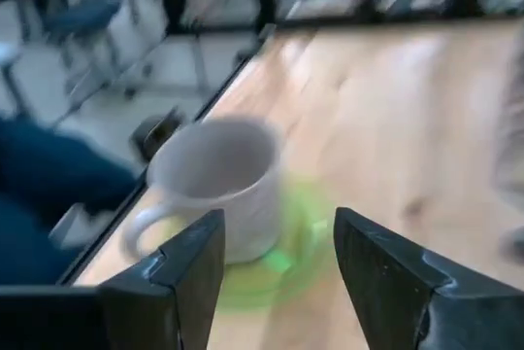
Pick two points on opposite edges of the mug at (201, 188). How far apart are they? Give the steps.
True span ≈ 9.6 cm
Endpoints: (150, 187), (279, 192)
Span in the image = √((279 - 150)² + (192 - 187)²) = 129 px
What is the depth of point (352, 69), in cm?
53.0
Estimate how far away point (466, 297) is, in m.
0.05
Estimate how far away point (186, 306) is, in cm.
6.4
